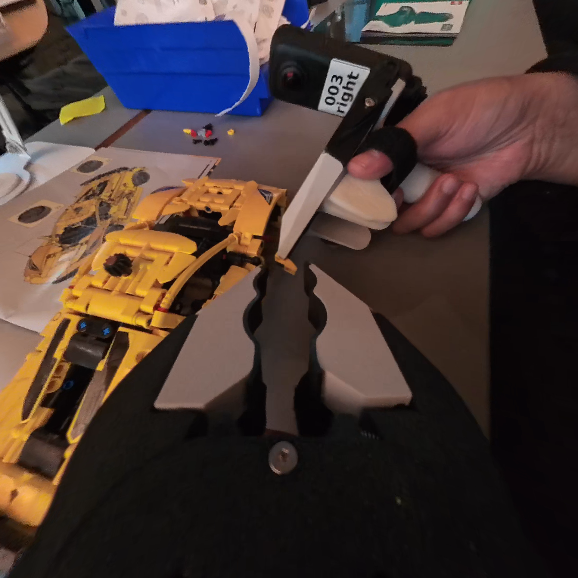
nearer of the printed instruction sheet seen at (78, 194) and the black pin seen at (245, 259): black pin
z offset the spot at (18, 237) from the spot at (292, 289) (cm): 4.3
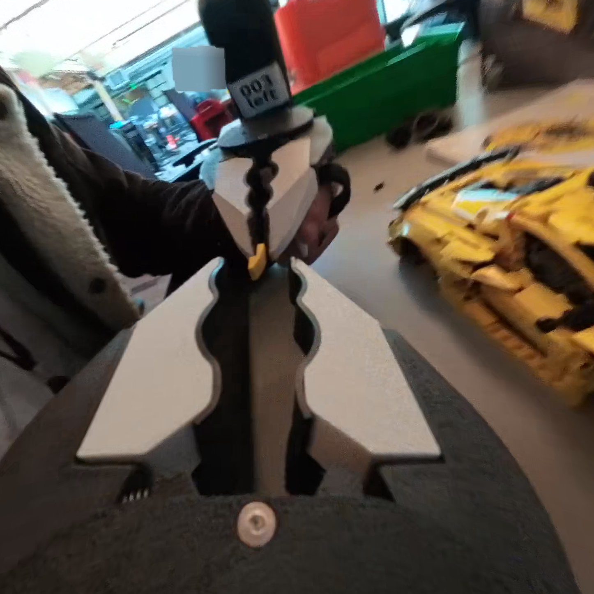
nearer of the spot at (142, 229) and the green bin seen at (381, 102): spot at (142, 229)
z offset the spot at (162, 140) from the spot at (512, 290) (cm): 445.6
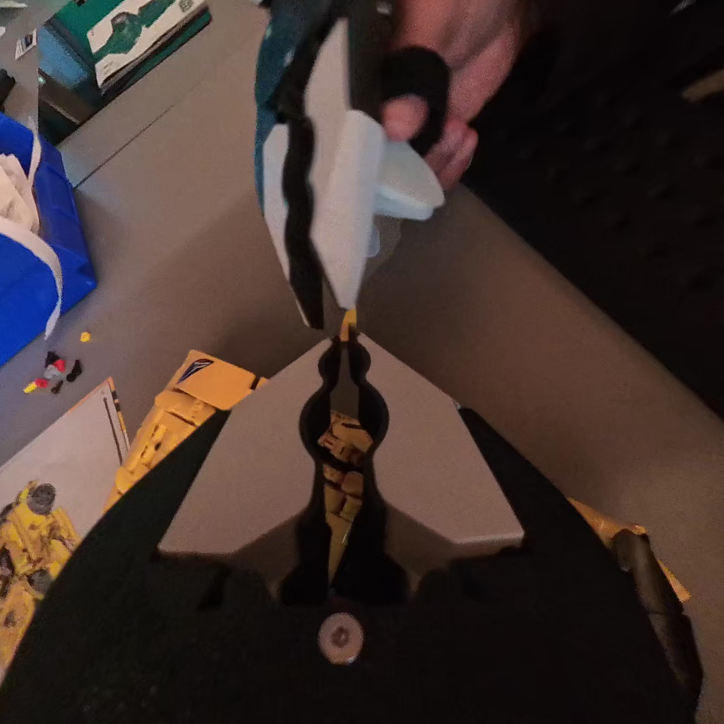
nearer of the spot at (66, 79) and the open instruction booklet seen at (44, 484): open instruction booklet seen at (44, 484)
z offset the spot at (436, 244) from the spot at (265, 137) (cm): 5.9
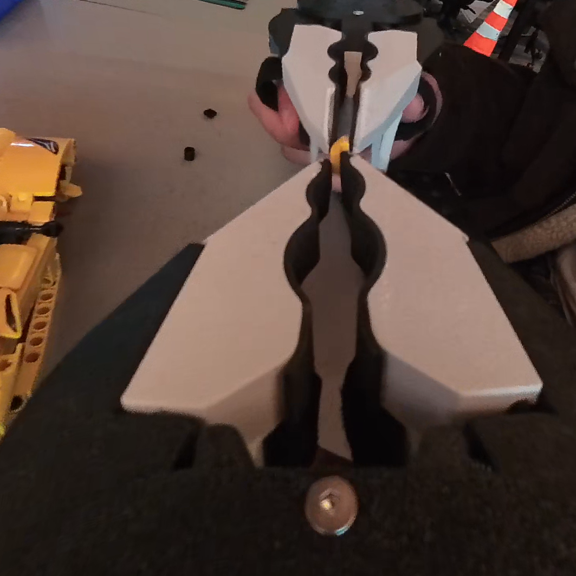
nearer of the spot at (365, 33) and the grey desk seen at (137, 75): spot at (365, 33)
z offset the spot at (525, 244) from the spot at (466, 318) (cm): 27.9
